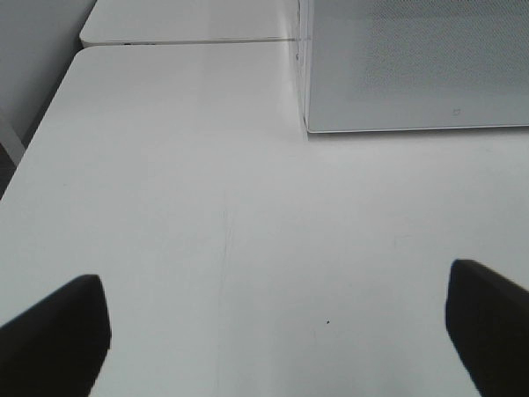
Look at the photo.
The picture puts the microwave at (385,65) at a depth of 0.464 m.
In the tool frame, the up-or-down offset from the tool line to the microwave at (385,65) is 0.034 m up.
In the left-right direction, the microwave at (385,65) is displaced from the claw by 0.118 m to the right.
